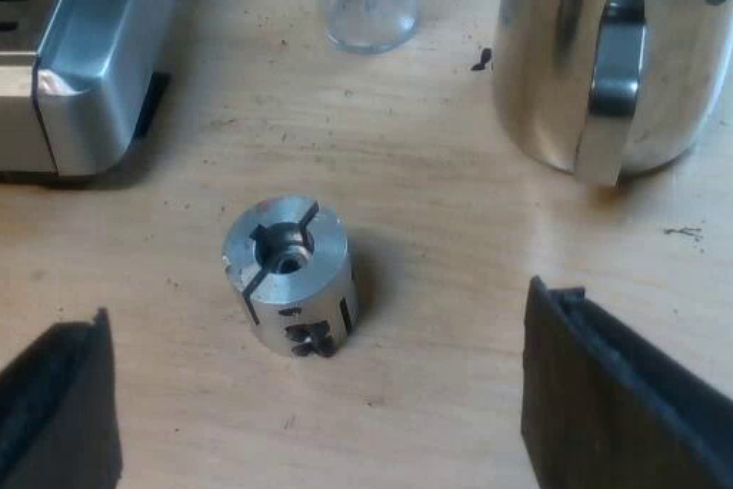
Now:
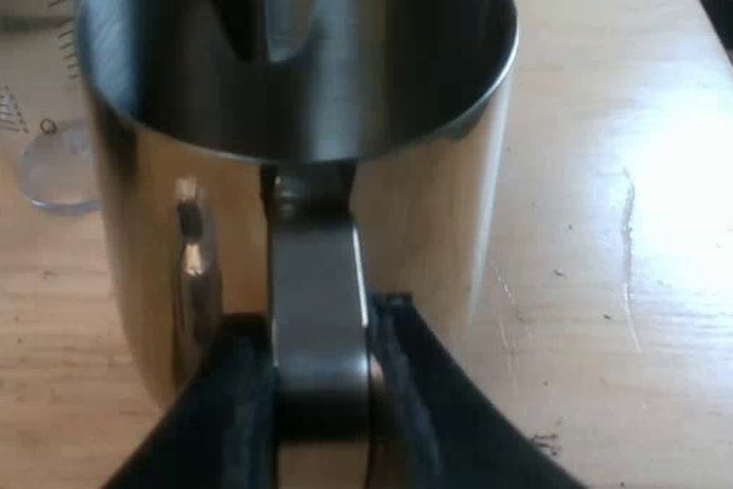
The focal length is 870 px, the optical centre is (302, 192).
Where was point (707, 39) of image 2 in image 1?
out of view
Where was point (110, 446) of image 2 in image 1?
[389, 203]
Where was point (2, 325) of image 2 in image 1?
[318, 123]
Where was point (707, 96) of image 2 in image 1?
out of view
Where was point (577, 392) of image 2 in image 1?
[722, 203]
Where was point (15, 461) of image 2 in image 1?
[329, 204]
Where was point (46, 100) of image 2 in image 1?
out of view
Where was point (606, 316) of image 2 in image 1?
out of view
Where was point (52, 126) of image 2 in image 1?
out of view
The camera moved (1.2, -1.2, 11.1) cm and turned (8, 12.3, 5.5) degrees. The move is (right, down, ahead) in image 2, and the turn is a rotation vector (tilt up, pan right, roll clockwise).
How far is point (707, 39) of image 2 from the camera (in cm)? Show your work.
Match in image 1: out of view, so can't triangulate
Depth ≈ 30.2 cm
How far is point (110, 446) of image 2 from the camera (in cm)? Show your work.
Match in image 1: (389, 203)
Lens distortion: small
With the camera's turn undone = (389, 203) rotated by (-8, -12.3, -5.5) degrees = (208, 326)
Disparity in y = 326 - 446 = -120 px
Pixels from centre = 326 - 192 = 134 px
Depth = (focal length · move down - pixels from centre · move ahead) / disparity = (870 · (-1.2) - 134 · 11.1) / (-120) = (-1044 - 1487.4) / (-120) = -2531.4 / (-120) = 21.1 cm
